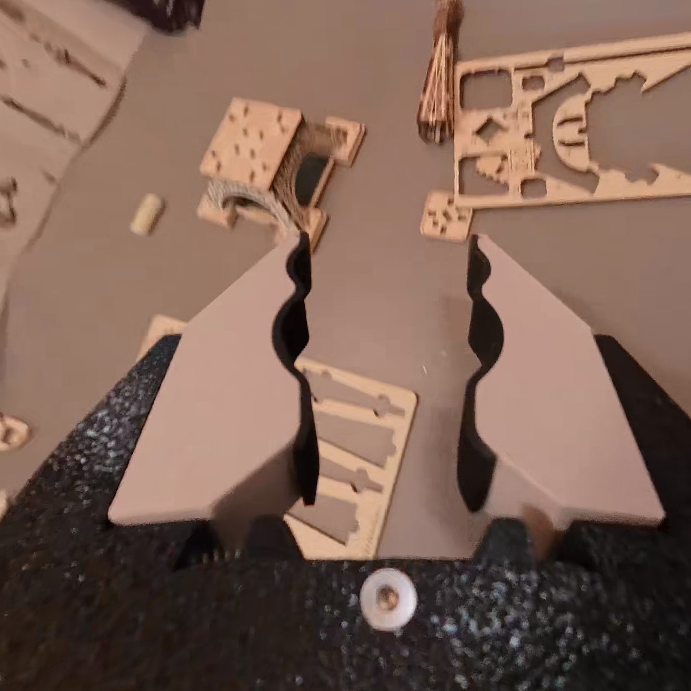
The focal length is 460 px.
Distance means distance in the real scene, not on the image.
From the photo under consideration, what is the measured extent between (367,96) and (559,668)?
0.284m

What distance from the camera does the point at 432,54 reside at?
25.2cm

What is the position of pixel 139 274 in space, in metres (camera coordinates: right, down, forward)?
(-0.126, -0.047, 0.299)

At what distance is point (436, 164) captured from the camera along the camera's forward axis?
242 millimetres

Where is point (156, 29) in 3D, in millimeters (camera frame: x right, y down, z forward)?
(-139, -238, 330)

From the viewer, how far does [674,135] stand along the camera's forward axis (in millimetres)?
201

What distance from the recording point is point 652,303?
0.647 feet

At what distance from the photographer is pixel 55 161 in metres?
0.328

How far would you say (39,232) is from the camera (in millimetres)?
333

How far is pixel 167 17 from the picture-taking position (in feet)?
1.015

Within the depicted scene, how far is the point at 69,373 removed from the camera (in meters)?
0.305

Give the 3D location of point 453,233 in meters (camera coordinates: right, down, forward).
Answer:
(0.059, -0.061, 0.232)

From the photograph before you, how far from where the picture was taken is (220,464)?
73 mm

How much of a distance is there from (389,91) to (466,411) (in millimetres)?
246
